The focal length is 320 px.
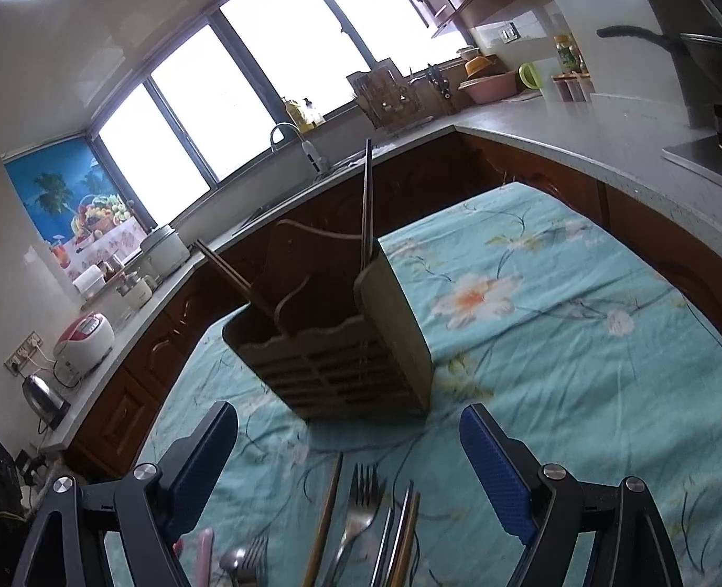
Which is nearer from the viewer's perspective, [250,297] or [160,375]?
[250,297]

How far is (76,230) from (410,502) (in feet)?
7.004

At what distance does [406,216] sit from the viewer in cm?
124.4

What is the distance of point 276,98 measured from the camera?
1.558m

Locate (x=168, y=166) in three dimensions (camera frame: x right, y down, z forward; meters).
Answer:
(-1.269, -0.880, 1.754)

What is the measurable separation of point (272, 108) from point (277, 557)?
1.945 meters

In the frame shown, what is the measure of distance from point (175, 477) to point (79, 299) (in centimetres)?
179.0

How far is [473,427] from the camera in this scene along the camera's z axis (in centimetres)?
9.9

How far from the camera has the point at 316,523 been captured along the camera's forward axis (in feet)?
0.652

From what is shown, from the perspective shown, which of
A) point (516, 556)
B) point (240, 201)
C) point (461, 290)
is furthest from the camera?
point (240, 201)

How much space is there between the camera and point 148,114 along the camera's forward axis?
154.4 centimetres

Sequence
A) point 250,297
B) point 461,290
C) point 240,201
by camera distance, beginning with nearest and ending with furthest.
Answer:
point 250,297, point 461,290, point 240,201

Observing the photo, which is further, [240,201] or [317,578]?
[240,201]

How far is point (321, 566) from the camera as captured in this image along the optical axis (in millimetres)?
165

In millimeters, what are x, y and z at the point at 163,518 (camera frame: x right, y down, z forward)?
(-47, 54, 53)

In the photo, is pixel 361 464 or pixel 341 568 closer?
pixel 341 568

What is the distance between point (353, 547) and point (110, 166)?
2.555m

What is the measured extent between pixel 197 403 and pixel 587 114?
982 mm

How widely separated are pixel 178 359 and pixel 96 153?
1.804 metres

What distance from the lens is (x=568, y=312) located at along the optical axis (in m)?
0.244

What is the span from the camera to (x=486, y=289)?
32.9 centimetres

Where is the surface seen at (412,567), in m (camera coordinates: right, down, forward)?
(0.035, 0.168, 0.143)

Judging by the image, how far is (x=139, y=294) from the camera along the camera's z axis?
1362mm
